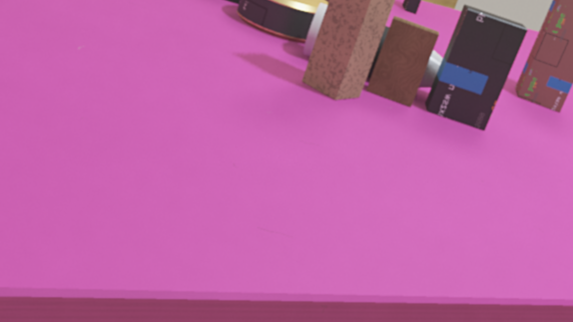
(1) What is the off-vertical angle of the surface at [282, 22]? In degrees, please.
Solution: 0
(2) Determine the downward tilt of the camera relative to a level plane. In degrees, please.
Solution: 22
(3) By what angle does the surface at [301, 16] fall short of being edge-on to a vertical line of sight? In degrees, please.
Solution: 0
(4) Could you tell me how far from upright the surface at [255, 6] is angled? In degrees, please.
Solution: 0
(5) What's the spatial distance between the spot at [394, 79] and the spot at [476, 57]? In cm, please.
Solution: 6.5
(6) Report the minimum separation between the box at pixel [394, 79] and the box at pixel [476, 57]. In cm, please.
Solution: 1.2
